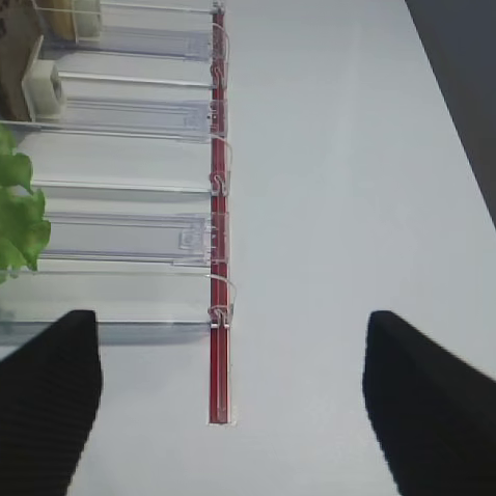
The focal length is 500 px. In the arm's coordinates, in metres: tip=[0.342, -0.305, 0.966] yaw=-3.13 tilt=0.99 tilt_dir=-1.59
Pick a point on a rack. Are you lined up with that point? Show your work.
Rack: at (131, 237)
Where the gripper would land if lowered vertically: (218, 468)
Offset right in the picture ≈ -0.060 m
Offset up in the picture ≈ 0.141 m
Picture right, in the arm's axes = (cos(yaw), sin(yaw)) = (cos(-3.13), sin(-3.13)) = (-1.000, -0.012)
Picture up, in the arm's axes = (-sin(yaw), cos(yaw)) = (0.012, -1.000)
Move = offset right × picture right + offset up × picture up = -0.060 × (-1.000, -0.012) + 0.141 × (0.012, -1.000) = (0.062, -0.140) m
Goal = tip + move = (0.342, -0.305) + (0.062, -0.140) = (0.404, -0.445) m
Length of the move = √(0.062² + (-0.140)²) = 0.153 m
Lined up (within 0.02 m)? 0.153 ≥ 0.02, so no
